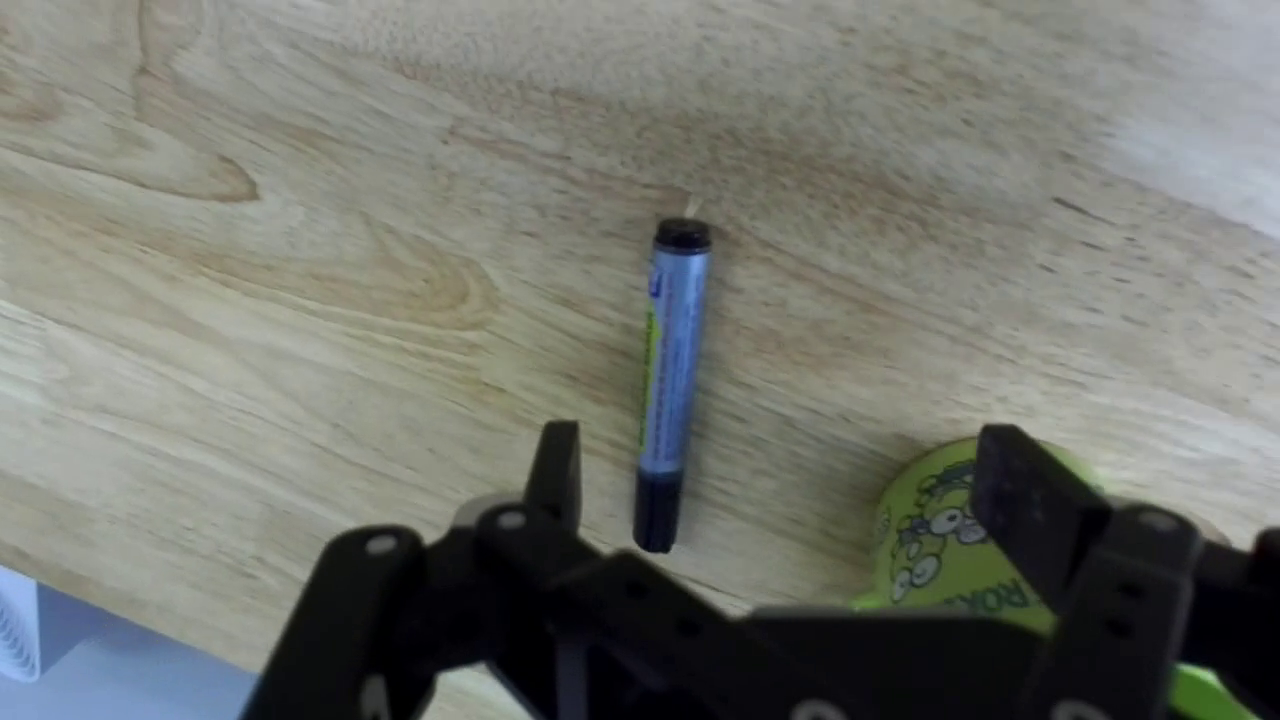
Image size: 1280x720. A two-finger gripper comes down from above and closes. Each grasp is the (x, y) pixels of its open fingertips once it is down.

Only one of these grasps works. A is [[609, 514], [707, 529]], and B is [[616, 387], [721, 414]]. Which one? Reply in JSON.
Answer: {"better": "B", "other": "slips"}

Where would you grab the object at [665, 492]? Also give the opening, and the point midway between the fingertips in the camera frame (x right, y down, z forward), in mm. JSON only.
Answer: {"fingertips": [[615, 395], [723, 412]], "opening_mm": 40, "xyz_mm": [9, 15, 266]}

